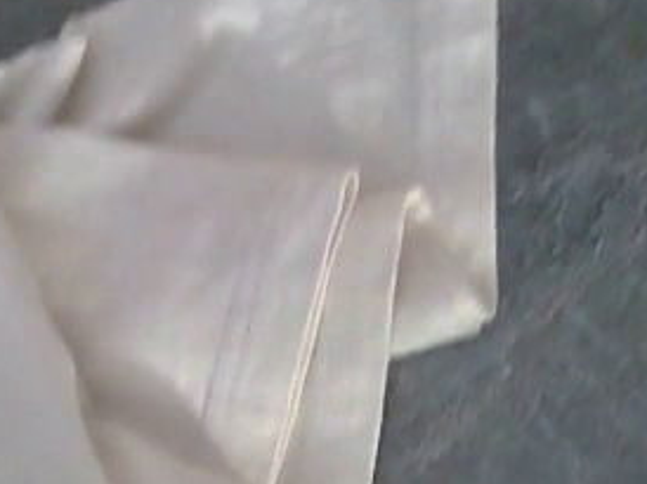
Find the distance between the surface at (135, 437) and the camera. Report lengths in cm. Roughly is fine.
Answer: ~22 centimeters.
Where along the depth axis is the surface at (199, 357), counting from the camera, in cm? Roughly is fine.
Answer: ~24 centimeters.
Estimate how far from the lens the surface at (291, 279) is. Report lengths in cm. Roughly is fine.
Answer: ~24 centimeters.
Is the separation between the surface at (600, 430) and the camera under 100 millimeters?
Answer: No.
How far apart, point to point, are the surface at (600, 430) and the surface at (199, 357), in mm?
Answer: ~98 millimeters.
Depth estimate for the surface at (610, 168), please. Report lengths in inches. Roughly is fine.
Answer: ~10 inches.
